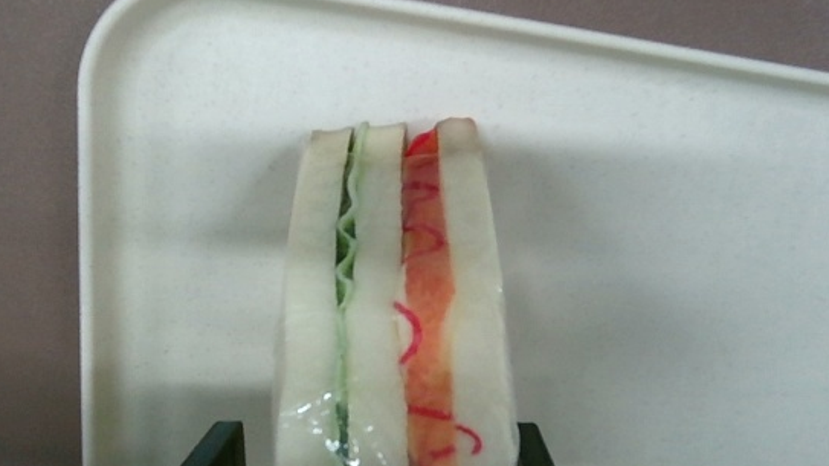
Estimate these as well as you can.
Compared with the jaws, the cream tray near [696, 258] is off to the right.
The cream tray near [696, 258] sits 18.8 centimeters from the camera.
